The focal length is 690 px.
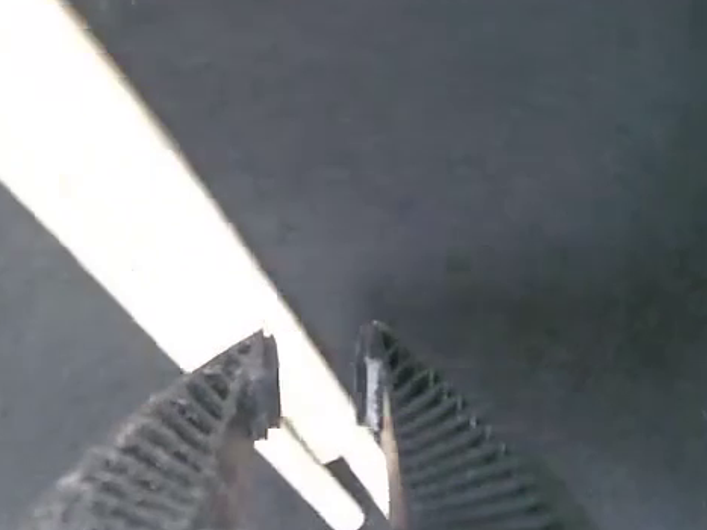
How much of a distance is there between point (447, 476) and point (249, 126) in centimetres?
8.1

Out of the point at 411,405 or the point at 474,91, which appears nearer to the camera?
the point at 411,405

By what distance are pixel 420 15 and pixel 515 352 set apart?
7.3 cm

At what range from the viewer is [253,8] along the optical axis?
0.444ft

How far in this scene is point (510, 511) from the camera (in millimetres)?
87

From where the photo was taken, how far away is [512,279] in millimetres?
148

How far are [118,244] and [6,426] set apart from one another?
0.050m

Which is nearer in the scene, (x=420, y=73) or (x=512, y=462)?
(x=512, y=462)

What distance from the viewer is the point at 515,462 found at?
9.5 cm

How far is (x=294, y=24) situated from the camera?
136 mm

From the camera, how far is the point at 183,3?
0.134 meters

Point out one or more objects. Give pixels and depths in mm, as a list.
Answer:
- chopsticks (114, 197): 132 mm

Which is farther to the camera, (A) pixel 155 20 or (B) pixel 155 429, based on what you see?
(A) pixel 155 20

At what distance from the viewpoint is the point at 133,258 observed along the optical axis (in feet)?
0.452

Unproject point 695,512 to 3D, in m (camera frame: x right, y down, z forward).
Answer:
(0.077, 0.056, 0.161)

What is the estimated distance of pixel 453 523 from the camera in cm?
8.6

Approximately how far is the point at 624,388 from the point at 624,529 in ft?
0.110

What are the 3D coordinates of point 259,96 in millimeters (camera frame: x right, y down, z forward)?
(-19, -34, 138)
